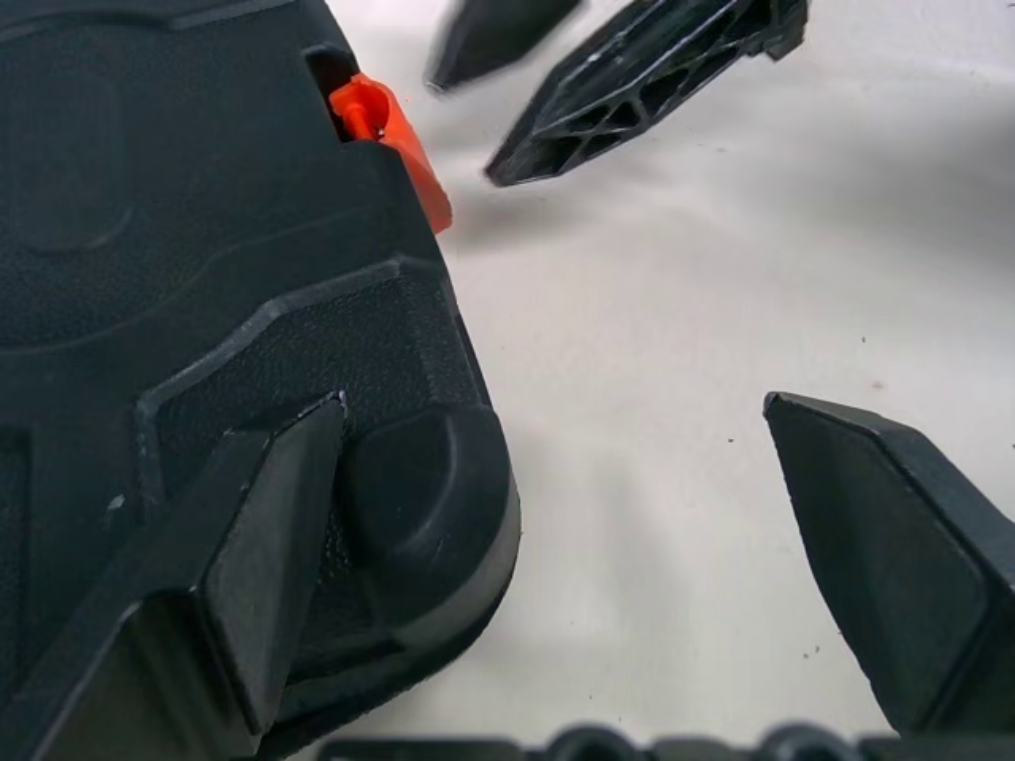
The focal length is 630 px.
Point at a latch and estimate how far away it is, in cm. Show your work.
Pixel: (387, 133)
Opposite edges: (344, 84), (451, 205)
Size in pixels = √((451 - 344)² + (205 - 84)²) = 162 px
Actual size ≈ 3.8 cm
Distance from the camera = focal length · actual size / size in pixels = 630 · 3.8 / 162 = 14.8 cm
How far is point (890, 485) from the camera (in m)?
0.072
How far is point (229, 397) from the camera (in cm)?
10.3
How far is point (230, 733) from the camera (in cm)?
6.6
